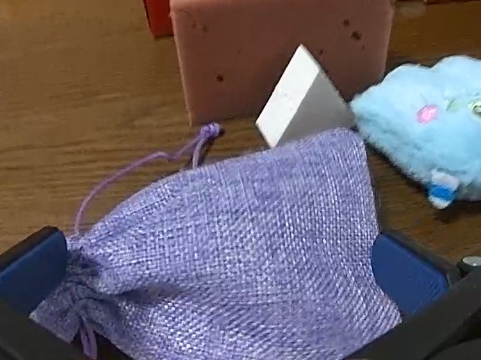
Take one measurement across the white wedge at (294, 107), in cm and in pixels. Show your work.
True size ≈ 4.0 cm
Endpoints: (259, 132), (332, 82)
Size in the image = √((332 − 259)² + (132 − 82)²) = 88 px
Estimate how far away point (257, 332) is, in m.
0.125
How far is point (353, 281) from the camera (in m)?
0.132
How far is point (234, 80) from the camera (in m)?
0.215
